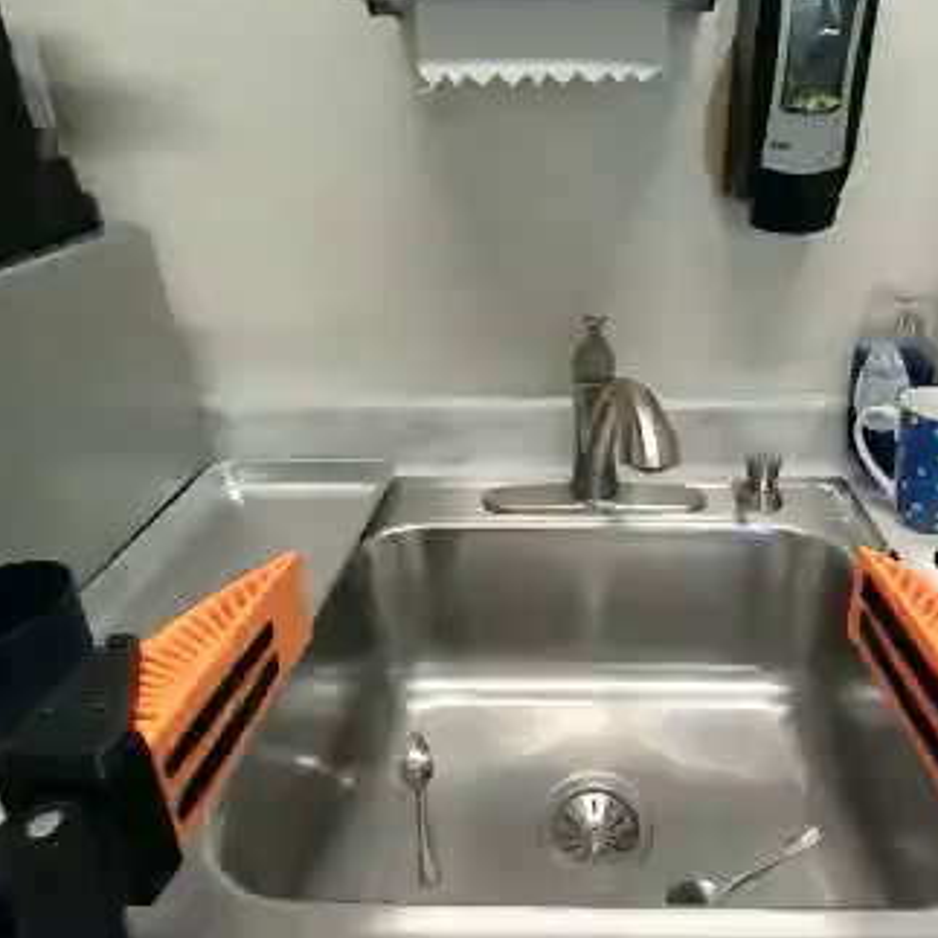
From where the picture was taken, the drain at (593, 826) is about 695 mm away.
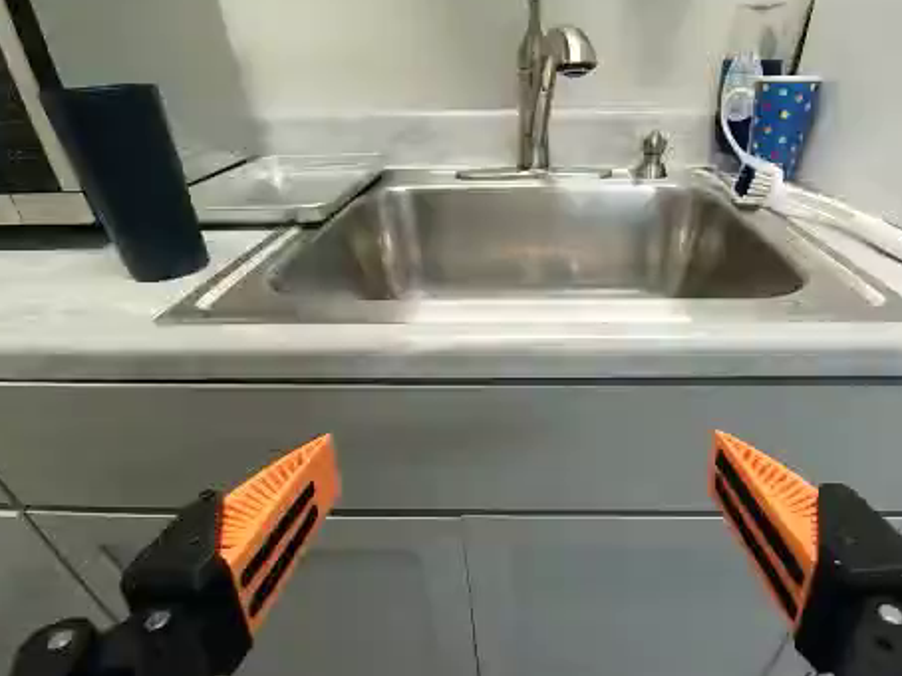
From where the picture was taken, the dark cup at (128, 164) is about 411 mm away.
